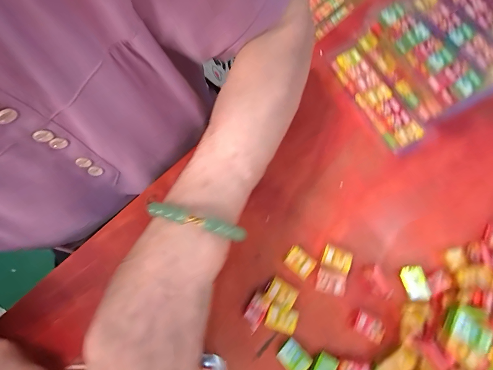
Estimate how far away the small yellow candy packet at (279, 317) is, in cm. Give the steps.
Edges: (266, 315), (297, 324)
Real span ≈ 2.8 cm
Span in pixels = √((297 − 266)² + (324 − 315)²) = 32 px
Focal length ≈ 260 px
Depth = focal length × real span ÷ span in pixels = 260 × 2.8 ÷ 32 = 22.8 cm
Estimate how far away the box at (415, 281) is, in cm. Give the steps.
Edges: (409, 265), (421, 301)
Real span ≈ 3.4 cm
Span in pixels = √((421 − 409)² + (301 − 265)²) = 38 px
Depth = focal length × real span ÷ span in pixels = 260 × 3.4 ÷ 38 = 23.3 cm
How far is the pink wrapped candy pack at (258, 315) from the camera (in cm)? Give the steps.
Edges: (269, 300), (251, 330)
Real span ≈ 3.1 cm
Span in pixels = √((269 − 251)² + (330 − 300)²) = 35 px
Depth = focal length × real span ÷ span in pixels = 260 × 3.1 ÷ 35 = 23.0 cm
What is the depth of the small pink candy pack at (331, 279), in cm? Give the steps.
Edges: (316, 277), (346, 286)
Real span ≈ 2.8 cm
Span in pixels = √((346 − 316)² + (286 − 277)²) = 31 px
Depth = focal length × real span ÷ span in pixels = 260 × 2.8 ÷ 31 = 23.5 cm
